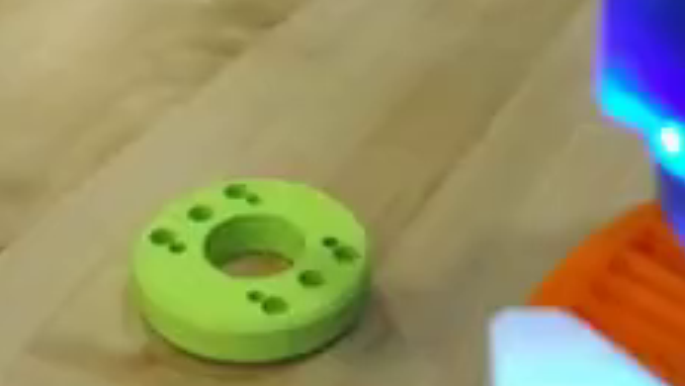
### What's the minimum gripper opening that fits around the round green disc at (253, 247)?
8.4 cm

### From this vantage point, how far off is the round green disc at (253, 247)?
41.9 cm

